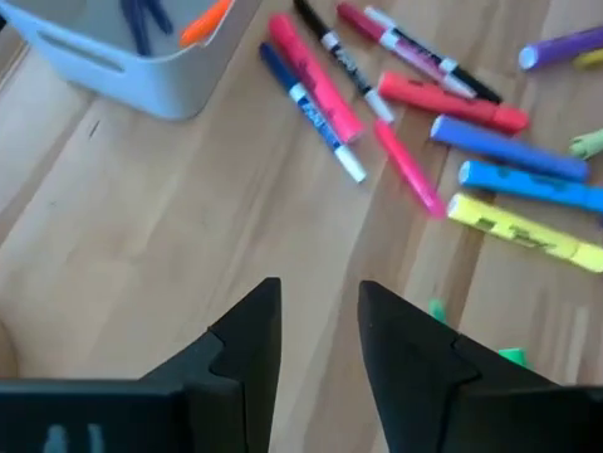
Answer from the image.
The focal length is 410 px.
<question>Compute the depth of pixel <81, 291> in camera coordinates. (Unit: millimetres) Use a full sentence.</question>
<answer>Relative to the camera, pixel <81, 291> sits at a depth of 265 mm.</answer>
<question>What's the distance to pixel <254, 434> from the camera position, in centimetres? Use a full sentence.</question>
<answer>The depth of pixel <254, 434> is 6.7 cm.</answer>
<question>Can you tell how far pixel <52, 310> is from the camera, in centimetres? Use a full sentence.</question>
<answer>Looking through the camera, pixel <52, 310> is about 26.0 cm away.</answer>
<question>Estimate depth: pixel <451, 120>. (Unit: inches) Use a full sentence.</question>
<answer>From where the picture was taken, pixel <451, 120> is about 12.4 in away.</answer>
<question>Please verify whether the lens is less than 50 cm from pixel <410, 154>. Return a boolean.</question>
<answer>true</answer>
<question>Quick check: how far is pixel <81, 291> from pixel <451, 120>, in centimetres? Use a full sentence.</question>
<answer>Going straight from pixel <81, 291> to pixel <451, 120> covers 29.4 cm.</answer>
